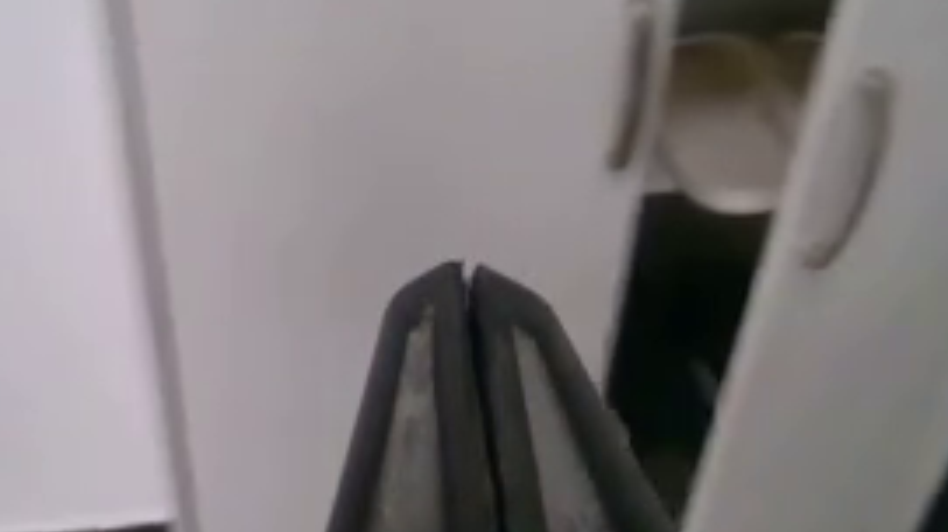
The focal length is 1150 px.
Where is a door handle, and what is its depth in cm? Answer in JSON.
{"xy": [848, 176], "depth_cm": 49.3}
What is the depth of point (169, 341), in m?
0.563
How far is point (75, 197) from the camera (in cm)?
83.1
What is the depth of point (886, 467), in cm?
71.7
